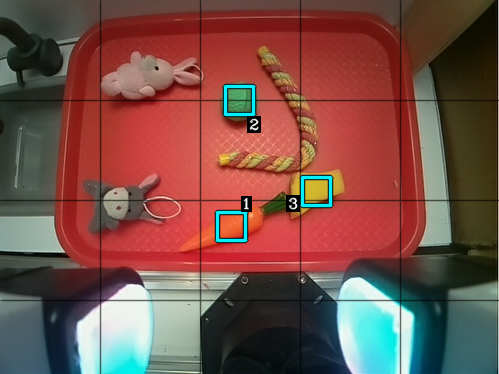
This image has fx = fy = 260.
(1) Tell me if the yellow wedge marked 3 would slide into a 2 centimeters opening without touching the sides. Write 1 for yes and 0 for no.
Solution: 0
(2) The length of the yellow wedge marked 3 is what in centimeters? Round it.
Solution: about 6 centimeters
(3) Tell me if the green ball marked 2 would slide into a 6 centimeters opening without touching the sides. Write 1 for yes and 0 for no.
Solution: 1
